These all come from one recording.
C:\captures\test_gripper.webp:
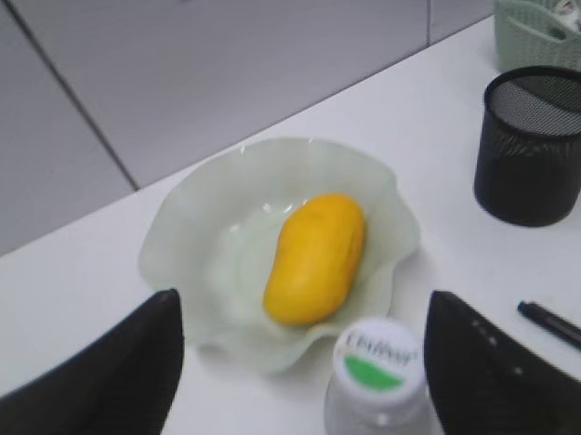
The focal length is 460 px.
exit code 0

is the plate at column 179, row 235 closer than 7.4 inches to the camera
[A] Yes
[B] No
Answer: B
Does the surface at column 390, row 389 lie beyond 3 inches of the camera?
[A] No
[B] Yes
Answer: B
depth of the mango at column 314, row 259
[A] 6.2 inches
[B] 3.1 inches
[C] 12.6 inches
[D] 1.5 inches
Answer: C
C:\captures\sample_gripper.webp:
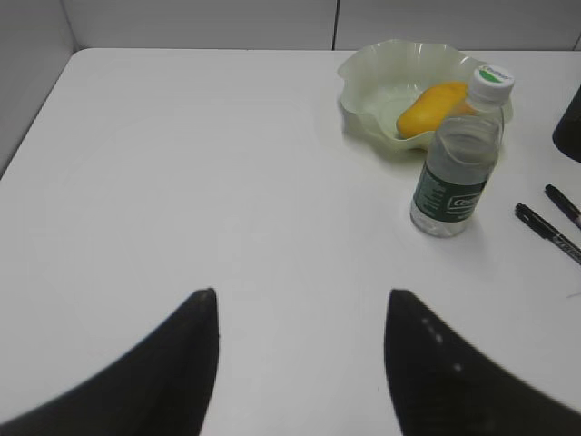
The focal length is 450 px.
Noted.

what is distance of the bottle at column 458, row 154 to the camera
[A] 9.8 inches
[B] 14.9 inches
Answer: B
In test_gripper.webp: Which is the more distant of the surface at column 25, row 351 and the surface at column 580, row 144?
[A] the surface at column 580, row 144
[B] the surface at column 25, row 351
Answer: B
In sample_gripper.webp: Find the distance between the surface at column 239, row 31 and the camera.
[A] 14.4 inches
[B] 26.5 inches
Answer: B
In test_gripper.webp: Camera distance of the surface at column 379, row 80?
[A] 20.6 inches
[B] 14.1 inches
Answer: A
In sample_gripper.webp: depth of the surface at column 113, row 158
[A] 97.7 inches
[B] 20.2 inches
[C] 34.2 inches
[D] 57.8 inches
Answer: B
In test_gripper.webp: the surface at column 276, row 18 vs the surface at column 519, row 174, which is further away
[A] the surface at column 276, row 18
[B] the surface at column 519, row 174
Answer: A
